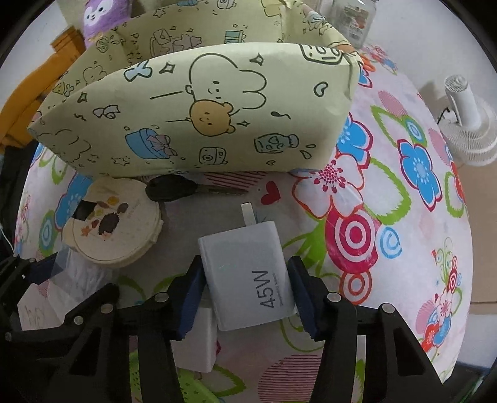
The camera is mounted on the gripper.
**Question:** For grasp planning: is the width of the white charger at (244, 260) more than 11cm? Answer yes or no.
**Answer:** No

**Question:** Looking at the picture, would you say the white charger is left or right of the pale green cartoon-print box at (157, 98)?
**Answer:** right

**Question:** Looking at the white charger, would the pale green cartoon-print box at (157, 98) have to come closer to the camera or go farther from it to end up there?
**Answer:** farther

